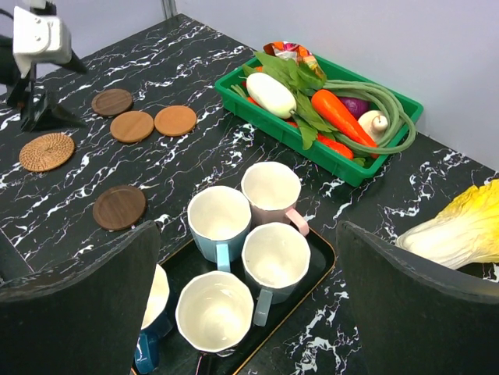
Q1. From the middle of the image, which direction, right or left, should a sideways sweep go so that it meets the yellow cabbage on its way to the border?
A1. Right.

Q2. Does the right side of the frame lie nearer to the dark wood coaster at pixel x=120, y=206 than the left side does?
A2. No.

Q3. If the yellow cabbage is the target, is a rightward correction in the camera view the wrong move?
A3. No.

Q4. Suppose the picture is rotated 180 degrees. Which side of the gripper would the light blue cup at pixel x=219, y=211 then be on, right or left?
A4. Right.

